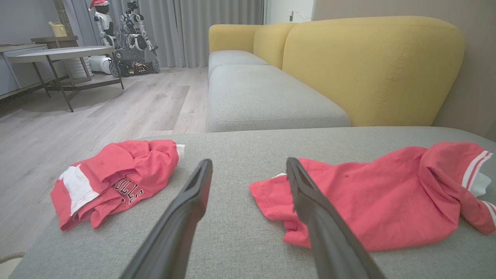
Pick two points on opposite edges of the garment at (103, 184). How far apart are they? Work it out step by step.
Physical span: about 20.5 cm
Edges: (56, 211), (176, 144)
Apparent span = sqrt((176 - 56)^2 + (211 - 144)^2) = 137 px
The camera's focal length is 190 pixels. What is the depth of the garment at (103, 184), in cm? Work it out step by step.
Distance from the camera = focal length * physical span / apparent span = 190 * 20.5 / 137 = 28.4 cm
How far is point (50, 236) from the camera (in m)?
0.25
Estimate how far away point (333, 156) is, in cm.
39.2
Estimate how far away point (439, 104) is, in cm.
68.8
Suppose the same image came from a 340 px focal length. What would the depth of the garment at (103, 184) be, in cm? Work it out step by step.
Distance from the camera = focal length * physical span / apparent span = 340 * 20.5 / 137 = 50.9 cm
